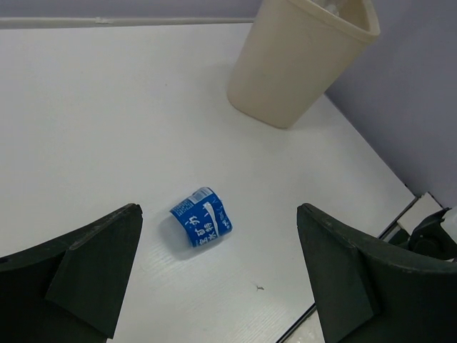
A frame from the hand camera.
- the blue label approach depth from the gripper tips: 4.9 inches
- the blue label left/right of gripper: left
